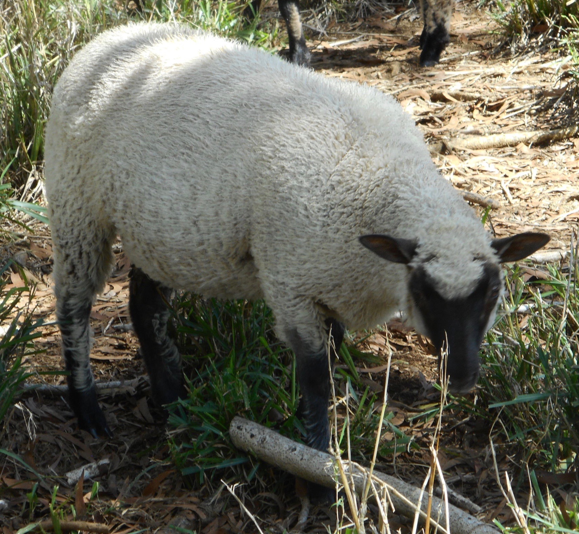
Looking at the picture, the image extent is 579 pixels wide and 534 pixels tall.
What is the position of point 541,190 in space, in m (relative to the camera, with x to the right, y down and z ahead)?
(2.11, -0.64, 5.61)

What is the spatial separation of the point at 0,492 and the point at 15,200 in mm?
2850

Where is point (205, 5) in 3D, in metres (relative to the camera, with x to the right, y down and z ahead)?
(-0.91, -2.84, 7.33)

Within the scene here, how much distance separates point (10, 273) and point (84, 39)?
2.40 metres

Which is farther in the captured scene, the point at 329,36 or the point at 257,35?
the point at 329,36

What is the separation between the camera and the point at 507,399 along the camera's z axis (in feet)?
11.4

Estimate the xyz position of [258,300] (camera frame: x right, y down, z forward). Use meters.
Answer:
(-0.19, 0.21, 4.19)

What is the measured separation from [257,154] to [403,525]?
1889 millimetres

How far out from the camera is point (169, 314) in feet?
14.5

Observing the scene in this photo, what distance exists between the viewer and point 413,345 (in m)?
4.60

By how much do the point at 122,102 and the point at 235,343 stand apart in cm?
155

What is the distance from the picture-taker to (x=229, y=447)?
3589mm

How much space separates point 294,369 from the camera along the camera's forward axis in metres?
3.78

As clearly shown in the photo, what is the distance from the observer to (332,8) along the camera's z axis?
9.73 meters

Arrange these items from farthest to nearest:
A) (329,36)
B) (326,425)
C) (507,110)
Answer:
1. (329,36)
2. (507,110)
3. (326,425)

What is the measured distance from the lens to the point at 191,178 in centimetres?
345

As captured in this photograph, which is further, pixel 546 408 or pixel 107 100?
pixel 107 100

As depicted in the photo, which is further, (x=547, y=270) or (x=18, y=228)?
(x=18, y=228)

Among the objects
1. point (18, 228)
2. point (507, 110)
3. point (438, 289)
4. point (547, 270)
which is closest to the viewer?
point (438, 289)

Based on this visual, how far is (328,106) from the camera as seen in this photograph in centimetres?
338

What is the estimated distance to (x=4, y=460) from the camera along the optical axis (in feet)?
11.8

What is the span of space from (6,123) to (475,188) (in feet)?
13.2

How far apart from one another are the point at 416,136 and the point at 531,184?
102 inches
